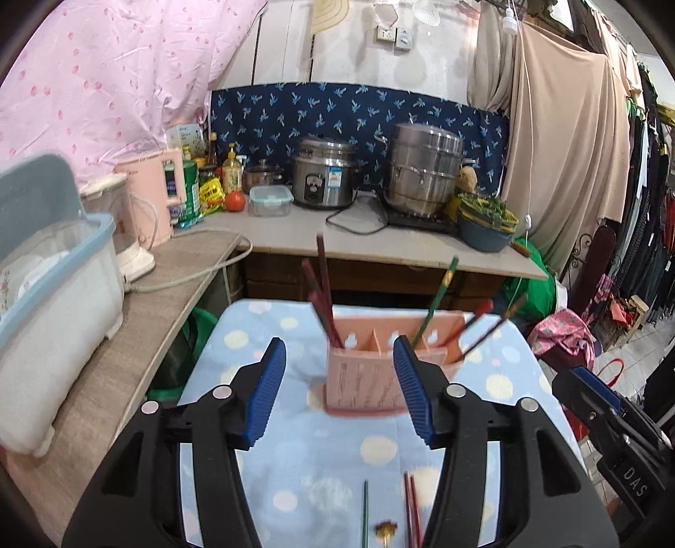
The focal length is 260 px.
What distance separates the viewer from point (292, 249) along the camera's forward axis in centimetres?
68.6

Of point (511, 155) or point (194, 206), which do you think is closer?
point (194, 206)

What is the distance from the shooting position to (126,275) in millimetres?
405

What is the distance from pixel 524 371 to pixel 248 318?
0.58 meters

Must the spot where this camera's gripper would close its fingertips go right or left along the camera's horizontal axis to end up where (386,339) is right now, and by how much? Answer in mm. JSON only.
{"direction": "right", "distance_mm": 64}

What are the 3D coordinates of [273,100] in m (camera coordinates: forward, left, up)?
(0.951, 0.290, 0.774)

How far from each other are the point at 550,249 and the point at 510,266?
0.73 meters

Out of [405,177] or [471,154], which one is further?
[471,154]

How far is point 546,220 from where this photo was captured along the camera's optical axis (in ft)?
3.47

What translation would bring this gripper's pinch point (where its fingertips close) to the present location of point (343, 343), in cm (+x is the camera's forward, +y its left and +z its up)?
(20.0, -0.7, -5.6)

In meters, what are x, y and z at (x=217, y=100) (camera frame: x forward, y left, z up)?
(0.930, 0.572, 0.817)

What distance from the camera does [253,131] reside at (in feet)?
3.42

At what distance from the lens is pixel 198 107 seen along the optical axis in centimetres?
86.1

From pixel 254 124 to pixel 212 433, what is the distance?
4.152 ft

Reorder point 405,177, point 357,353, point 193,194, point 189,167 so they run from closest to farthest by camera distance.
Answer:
point 357,353 < point 189,167 < point 193,194 < point 405,177

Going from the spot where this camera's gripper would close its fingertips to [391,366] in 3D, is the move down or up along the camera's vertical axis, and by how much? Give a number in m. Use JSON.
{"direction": "down", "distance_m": 0.071}

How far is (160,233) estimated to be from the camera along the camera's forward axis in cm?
56.7

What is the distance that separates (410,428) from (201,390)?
326 millimetres

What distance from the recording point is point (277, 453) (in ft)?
0.90

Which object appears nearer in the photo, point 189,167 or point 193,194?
point 189,167

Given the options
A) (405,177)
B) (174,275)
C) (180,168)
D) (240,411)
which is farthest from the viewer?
(405,177)

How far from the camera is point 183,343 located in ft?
1.93

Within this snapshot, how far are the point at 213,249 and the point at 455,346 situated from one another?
0.56 meters

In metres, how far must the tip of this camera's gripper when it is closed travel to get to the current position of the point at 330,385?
0.20

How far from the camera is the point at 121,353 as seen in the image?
28.6 centimetres

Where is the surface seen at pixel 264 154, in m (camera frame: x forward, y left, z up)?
(1.119, 0.353, 0.571)

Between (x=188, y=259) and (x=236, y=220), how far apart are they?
12.48 inches
